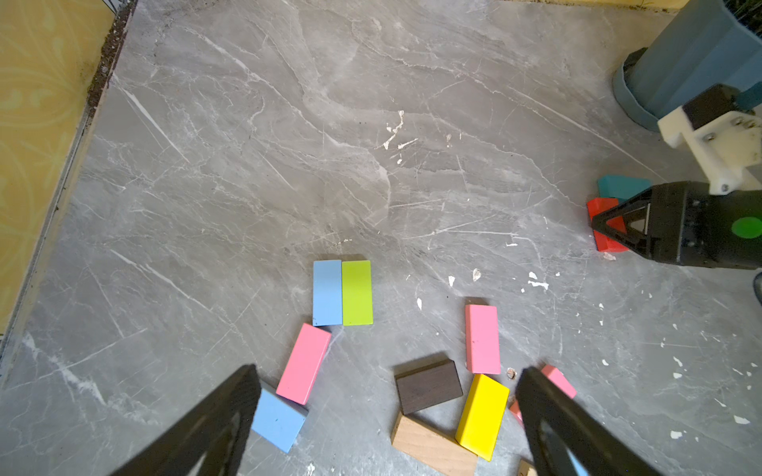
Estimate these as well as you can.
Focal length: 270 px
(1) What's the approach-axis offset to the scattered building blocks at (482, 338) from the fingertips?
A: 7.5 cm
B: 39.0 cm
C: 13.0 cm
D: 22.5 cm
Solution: C
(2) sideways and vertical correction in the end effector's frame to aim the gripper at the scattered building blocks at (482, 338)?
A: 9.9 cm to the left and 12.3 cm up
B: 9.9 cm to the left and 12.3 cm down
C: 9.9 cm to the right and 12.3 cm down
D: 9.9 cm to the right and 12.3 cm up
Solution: C
